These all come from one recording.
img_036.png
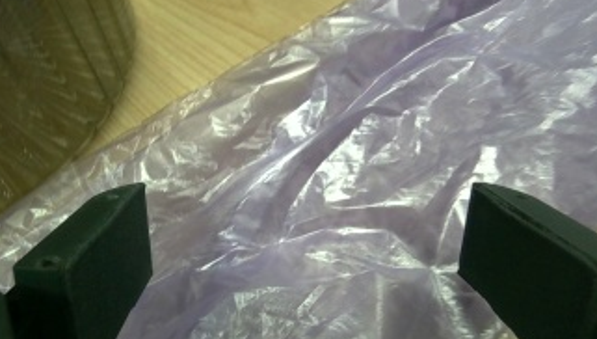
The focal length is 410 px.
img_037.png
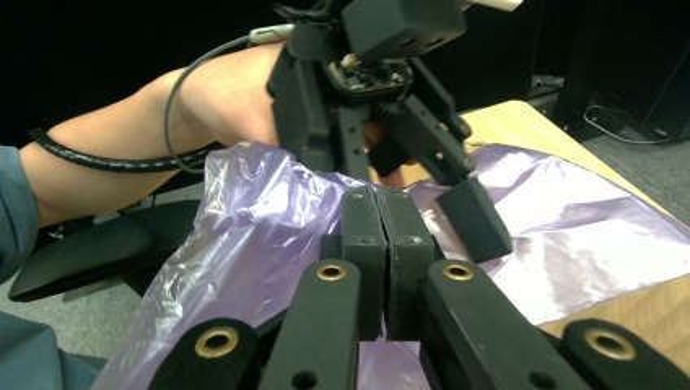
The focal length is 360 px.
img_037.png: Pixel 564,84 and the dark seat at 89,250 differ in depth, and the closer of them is the dark seat at 89,250.
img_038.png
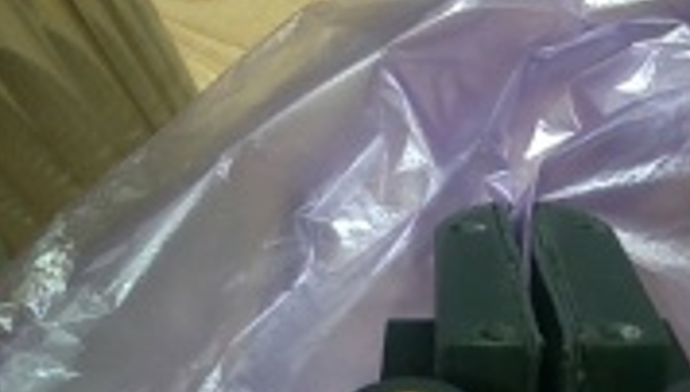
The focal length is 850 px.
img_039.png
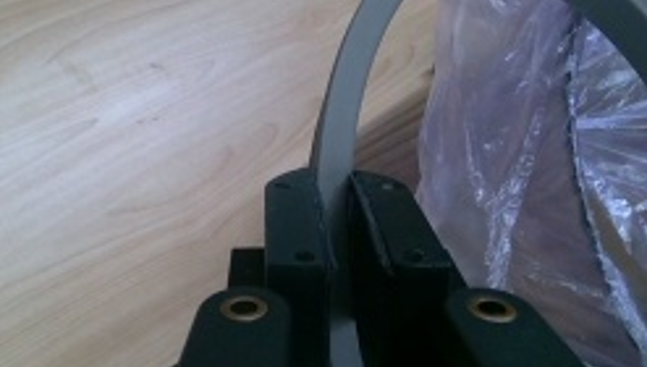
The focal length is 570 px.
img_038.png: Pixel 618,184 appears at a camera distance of 0.114 m.
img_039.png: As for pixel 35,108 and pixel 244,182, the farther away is pixel 244,182.
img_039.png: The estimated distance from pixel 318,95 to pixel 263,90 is 0.048 m.
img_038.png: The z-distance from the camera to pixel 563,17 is 0.135 m.
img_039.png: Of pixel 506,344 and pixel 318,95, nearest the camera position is pixel 506,344.
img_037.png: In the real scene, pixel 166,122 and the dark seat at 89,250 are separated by 0.324 m, point to point.
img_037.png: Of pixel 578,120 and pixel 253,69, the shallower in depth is pixel 253,69.
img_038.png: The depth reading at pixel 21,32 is 0.176 m.
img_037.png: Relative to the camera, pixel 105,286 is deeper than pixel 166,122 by 1.139 m.
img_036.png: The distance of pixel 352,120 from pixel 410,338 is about 0.066 m.
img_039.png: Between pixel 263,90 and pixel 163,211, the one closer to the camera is pixel 163,211.
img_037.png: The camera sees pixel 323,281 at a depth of 0.067 m.
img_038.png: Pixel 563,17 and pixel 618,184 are 0.034 m apart.
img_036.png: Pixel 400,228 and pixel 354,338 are 0.033 m apart.
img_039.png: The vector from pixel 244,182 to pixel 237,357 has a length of 0.347 m.
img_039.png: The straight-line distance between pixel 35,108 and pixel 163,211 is 0.103 m.
